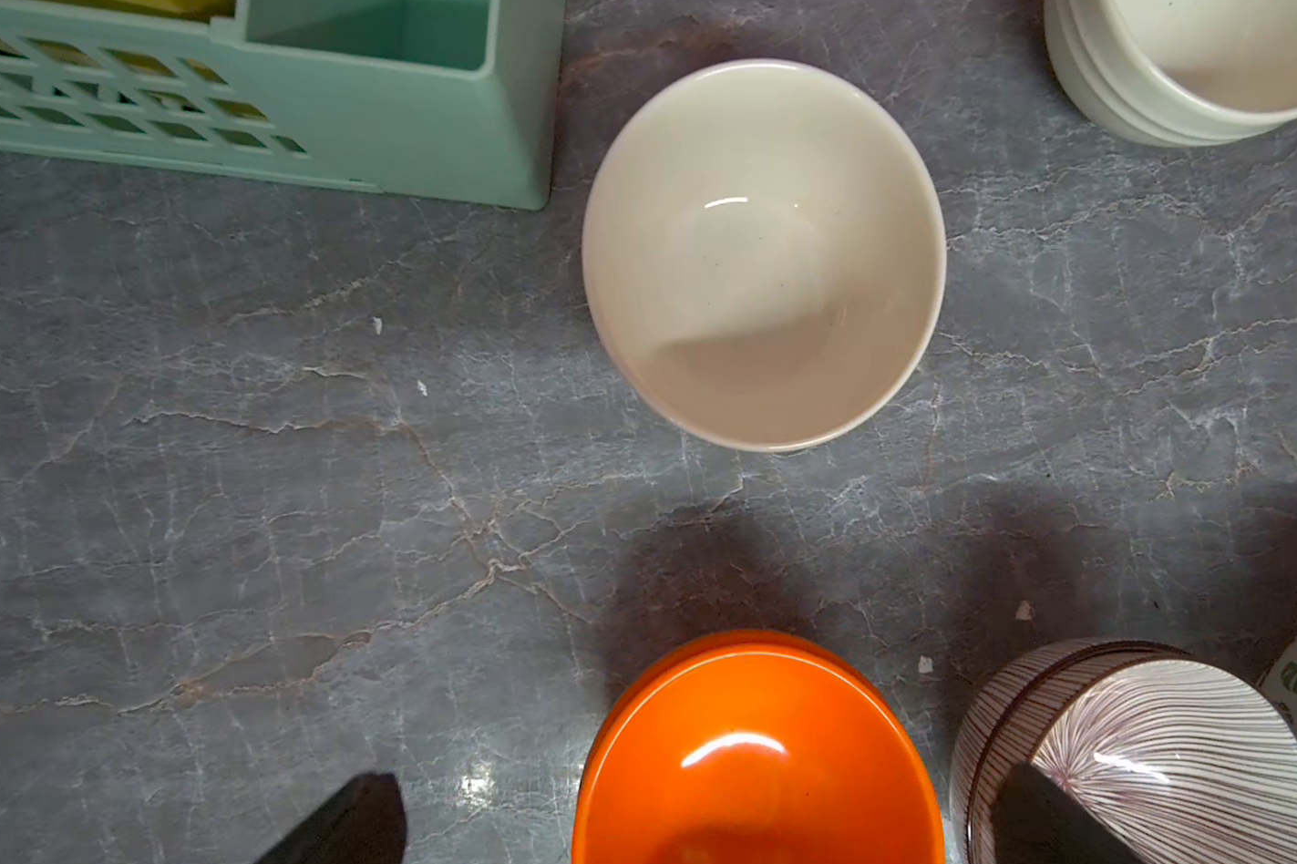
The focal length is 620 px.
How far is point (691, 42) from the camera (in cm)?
25.2
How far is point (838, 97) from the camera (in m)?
0.194
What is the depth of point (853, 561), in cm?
25.7
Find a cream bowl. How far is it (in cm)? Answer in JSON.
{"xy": [765, 221], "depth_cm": 24.1}
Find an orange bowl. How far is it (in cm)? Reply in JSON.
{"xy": [758, 828], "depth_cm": 22.5}
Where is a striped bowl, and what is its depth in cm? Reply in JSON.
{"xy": [1166, 745], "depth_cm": 22.7}
